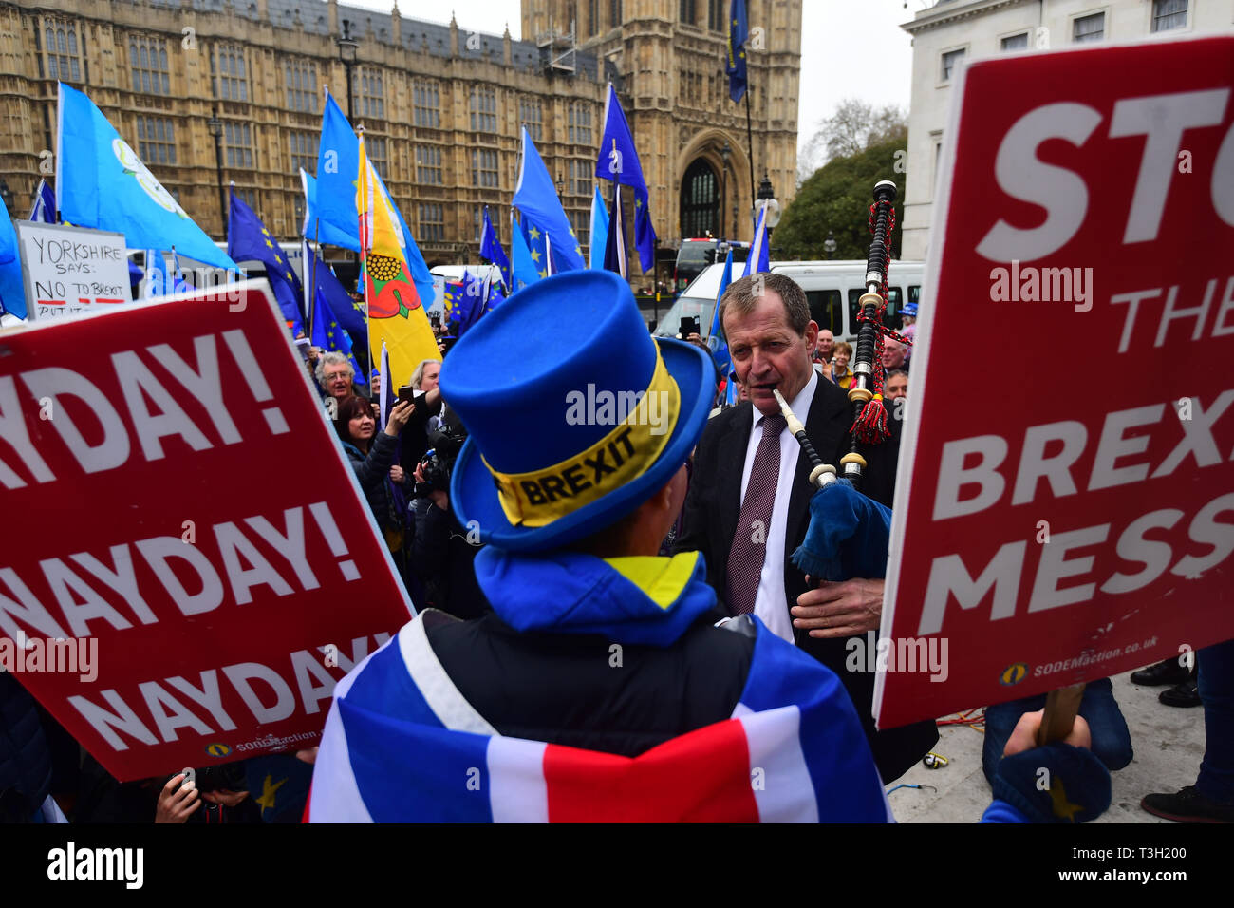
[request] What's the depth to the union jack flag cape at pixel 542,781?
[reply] Looks like 40.9 inches.
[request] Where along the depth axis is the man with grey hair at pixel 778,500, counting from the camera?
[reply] Estimated at 74.1 inches.
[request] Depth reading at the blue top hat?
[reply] Looks like 43.0 inches.
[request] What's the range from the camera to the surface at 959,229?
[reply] Depth: 40.0 inches.
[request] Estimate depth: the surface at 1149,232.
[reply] About 41.8 inches from the camera.
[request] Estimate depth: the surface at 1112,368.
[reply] I'd estimate 44.0 inches.
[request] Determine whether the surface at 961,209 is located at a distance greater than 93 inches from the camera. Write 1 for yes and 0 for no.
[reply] 0
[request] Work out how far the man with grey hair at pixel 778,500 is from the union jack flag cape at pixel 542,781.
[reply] The distance is about 37.7 inches.
